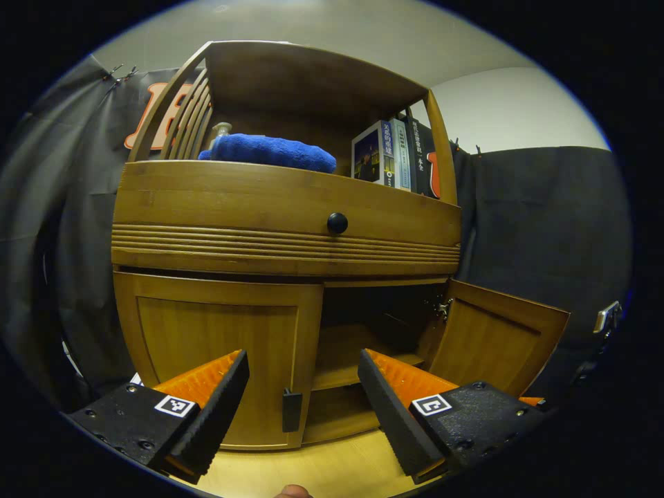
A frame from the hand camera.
| depth of the wooden shoe cabinet near <283, 207> | 24.2 centimetres |
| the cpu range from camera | not in frame |
| nearest pick (point <395, 184>, point <257, 253>) | point <257, 253> |
| black knob (x, y) | <337, 223> |
| blue towel pixel | <270, 151> |
| point <399, 201> z distance from camera | 30.0 centimetres |
